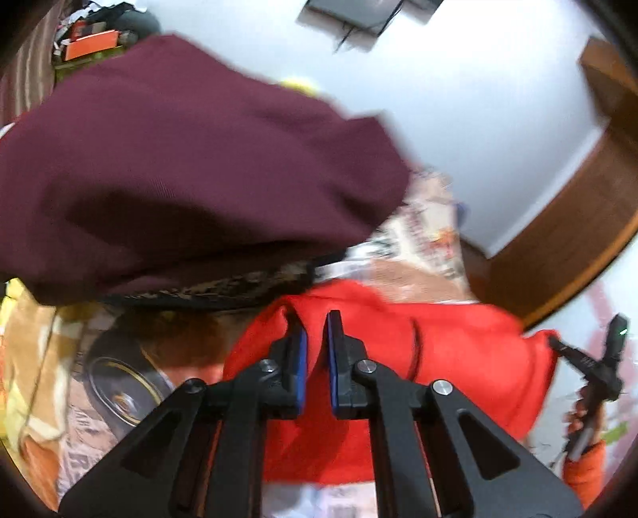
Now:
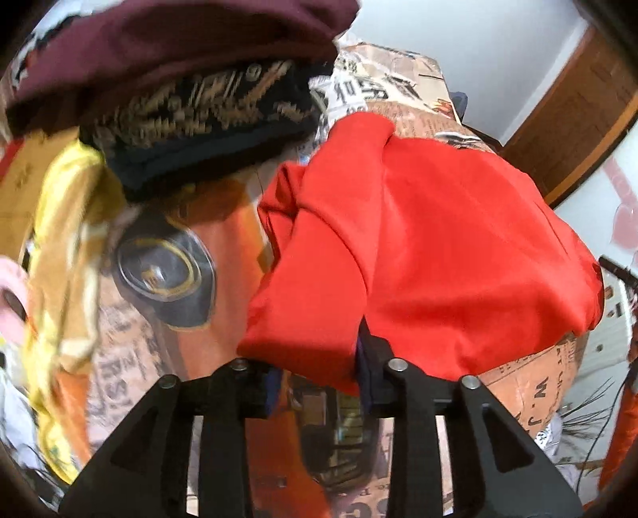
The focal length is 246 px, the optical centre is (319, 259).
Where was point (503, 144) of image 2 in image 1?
[492, 255]
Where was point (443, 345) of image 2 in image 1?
out of view
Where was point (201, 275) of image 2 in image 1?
hidden
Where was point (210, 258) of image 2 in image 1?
hidden
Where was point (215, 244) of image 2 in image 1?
hidden
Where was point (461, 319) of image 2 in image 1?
out of view
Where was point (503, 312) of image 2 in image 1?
out of view
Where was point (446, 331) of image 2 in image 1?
out of view
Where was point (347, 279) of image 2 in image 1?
out of view
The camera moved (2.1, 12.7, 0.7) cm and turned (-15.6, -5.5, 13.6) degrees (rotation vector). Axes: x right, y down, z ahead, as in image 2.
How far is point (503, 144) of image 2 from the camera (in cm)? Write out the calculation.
Same point in image 1: (492, 255)
Lens distortion: too large to triangulate
Estimated depth ≈ 167.1 cm
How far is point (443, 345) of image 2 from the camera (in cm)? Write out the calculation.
Same point in image 1: out of view, so can't triangulate
Estimated depth ≈ 12.4 cm
